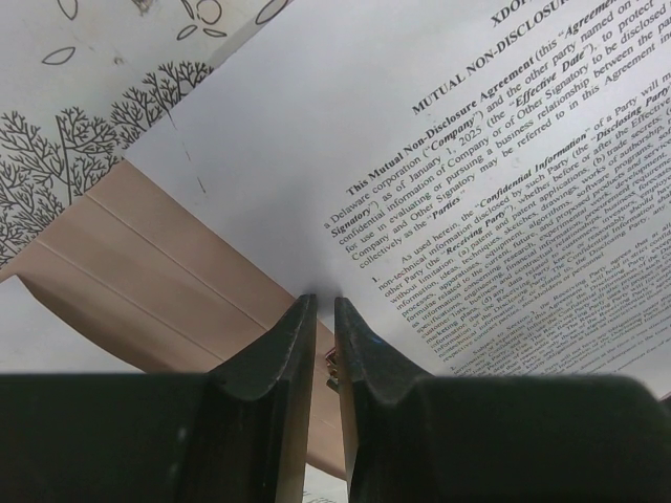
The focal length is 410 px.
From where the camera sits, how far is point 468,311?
171 mm

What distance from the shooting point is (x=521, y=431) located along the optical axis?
30 mm

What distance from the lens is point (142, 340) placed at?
5.59 inches

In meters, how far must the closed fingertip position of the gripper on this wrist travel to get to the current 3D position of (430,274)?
0.042

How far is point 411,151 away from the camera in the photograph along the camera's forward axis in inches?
4.90

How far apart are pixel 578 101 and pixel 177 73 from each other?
4.62 inches

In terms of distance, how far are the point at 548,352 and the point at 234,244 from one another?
16.1 cm

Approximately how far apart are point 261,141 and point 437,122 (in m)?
0.052

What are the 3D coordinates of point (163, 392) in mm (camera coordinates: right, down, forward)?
(-13, 11, 32)

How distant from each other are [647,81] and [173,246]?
15.6 centimetres

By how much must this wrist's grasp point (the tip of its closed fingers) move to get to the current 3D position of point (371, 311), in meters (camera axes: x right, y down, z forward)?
(0.018, 0.004, 0.009)

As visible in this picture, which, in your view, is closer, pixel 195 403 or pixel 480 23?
pixel 195 403

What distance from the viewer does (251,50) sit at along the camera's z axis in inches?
3.92

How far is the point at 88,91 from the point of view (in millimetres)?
97

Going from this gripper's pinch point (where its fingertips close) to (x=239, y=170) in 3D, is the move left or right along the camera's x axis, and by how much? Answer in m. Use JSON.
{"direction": "left", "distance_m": 0.023}

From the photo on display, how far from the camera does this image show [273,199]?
124 mm

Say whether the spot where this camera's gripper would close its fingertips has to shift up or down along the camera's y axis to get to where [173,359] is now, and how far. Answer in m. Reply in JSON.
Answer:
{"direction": "down", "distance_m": 0.021}

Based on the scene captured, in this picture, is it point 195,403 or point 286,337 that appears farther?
point 286,337

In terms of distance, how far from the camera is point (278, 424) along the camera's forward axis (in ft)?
0.206

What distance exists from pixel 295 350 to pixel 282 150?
2.19 inches

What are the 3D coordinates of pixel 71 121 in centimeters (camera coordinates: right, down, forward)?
(-6.3, -3.3, 10.0)

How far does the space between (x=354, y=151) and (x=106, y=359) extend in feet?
0.364

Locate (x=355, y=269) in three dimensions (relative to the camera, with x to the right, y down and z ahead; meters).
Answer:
(0.010, 0.005, 0.146)

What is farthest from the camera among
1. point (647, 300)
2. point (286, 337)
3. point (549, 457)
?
point (647, 300)

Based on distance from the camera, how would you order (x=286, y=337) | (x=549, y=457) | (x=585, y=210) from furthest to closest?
(x=585, y=210) → (x=286, y=337) → (x=549, y=457)

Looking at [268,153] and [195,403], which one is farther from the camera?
[268,153]

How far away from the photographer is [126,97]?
0.099 m
